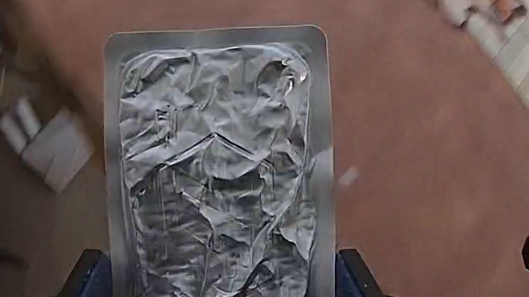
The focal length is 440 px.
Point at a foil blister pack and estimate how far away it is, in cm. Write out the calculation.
Pixel: (220, 222)
Edge pixels: (109, 223), (334, 217)
Apparent span = √((334 - 109)² + (223 - 217)²) = 225 px
True span ≈ 6.6 cm
Distance from the camera = focal length × true span / apparent span = 440 × 6.6 / 225 = 12.9 cm
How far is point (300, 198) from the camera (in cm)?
12.2
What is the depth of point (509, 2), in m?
0.416
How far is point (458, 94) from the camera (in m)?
0.348
